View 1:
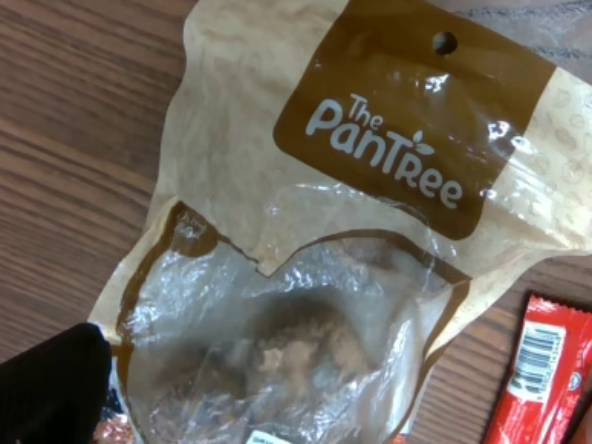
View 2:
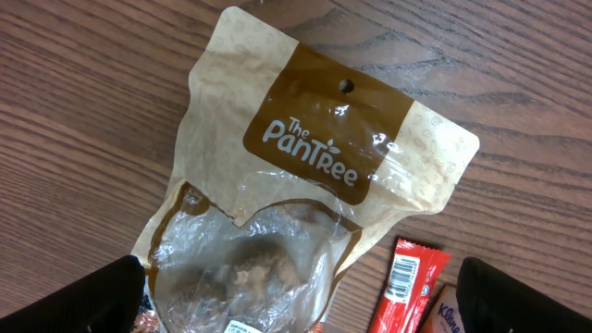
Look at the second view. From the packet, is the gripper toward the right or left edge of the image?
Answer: left
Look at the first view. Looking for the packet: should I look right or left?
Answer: right
